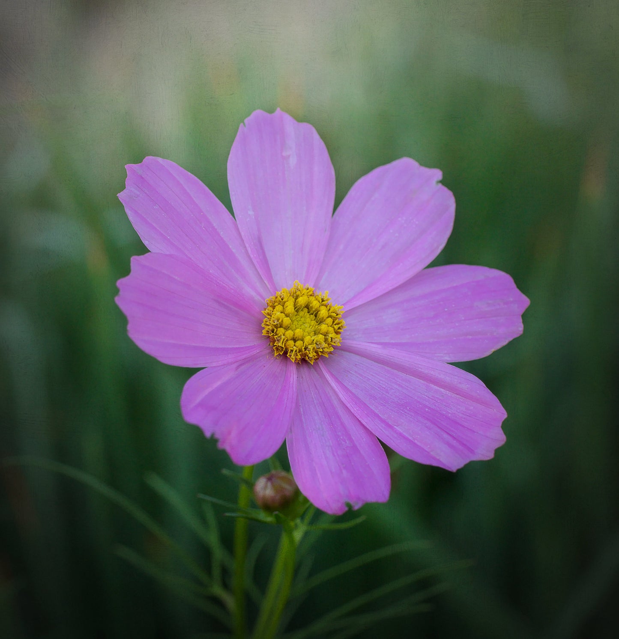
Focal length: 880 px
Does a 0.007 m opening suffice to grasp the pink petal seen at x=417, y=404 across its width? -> nope
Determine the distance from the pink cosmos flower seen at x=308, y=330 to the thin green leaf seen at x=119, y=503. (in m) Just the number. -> 0.065
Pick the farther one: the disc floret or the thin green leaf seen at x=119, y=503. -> thin green leaf
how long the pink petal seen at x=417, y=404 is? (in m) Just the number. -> 0.035
